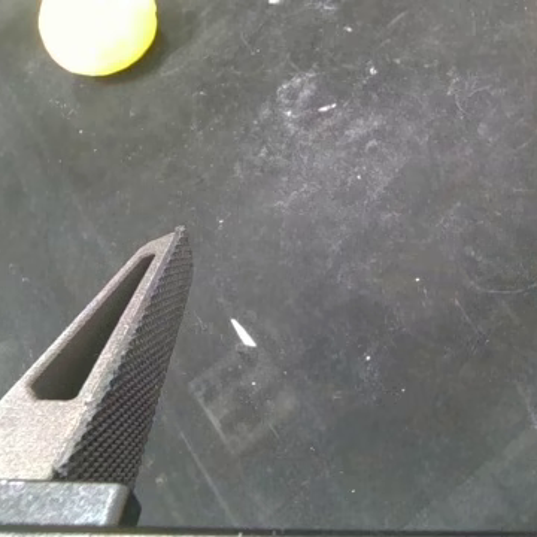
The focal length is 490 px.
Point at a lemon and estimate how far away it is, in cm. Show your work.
Location: (97, 35)
Edges: (42, 38), (154, 38)
Apparent size = 154 - 42 = 112 px
Actual size ≈ 7.5 cm
Distance from the camera = focal length · actual size / apparent size = 490 · 7.5 / 112 = 32.8 cm
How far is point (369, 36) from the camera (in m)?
0.311
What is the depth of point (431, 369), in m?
0.247
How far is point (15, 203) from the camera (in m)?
0.358
